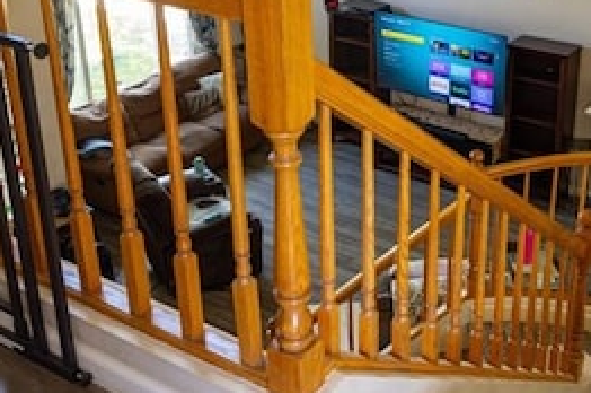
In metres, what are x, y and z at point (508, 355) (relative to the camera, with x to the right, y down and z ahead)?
(0.77, 0.57, 3.07)

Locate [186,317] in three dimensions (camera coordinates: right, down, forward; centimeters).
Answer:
(-21, 24, 181)

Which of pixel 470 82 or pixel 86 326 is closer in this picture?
pixel 86 326

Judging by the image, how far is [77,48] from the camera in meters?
8.06

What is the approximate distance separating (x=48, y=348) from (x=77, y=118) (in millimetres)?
5688

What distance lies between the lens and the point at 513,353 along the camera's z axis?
3.02 metres

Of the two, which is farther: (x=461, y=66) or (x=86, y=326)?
(x=461, y=66)

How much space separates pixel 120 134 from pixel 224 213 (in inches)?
173

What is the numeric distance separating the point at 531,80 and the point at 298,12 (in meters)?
6.14

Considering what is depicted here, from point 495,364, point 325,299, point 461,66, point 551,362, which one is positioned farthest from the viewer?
point 461,66

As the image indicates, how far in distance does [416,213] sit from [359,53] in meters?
1.79

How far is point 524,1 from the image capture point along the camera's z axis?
23.4 feet

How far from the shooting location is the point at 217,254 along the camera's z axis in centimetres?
613

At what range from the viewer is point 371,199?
1.68m

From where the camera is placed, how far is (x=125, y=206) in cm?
183

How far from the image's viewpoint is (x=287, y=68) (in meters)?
1.35

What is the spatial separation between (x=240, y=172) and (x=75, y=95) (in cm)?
711

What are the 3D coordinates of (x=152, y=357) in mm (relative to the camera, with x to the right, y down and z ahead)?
(-286, 325, 1861)

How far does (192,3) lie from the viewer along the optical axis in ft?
4.64

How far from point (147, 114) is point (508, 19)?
3414 millimetres

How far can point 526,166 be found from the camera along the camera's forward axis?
3.87 meters

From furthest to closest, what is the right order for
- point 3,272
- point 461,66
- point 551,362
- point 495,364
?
point 461,66, point 551,362, point 495,364, point 3,272

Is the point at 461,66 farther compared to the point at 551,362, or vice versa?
the point at 461,66
